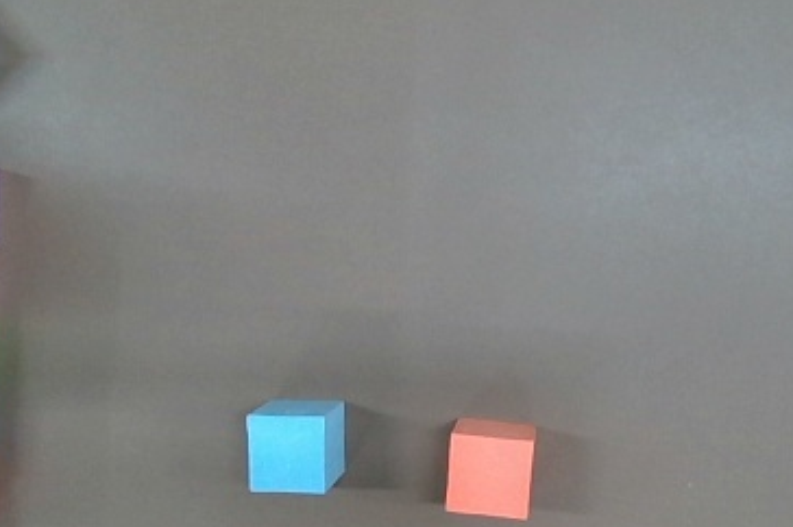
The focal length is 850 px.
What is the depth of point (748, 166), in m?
0.642
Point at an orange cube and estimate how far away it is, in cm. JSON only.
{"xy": [491, 449], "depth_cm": 62.0}
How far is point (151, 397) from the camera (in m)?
0.692
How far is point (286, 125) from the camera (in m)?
0.659
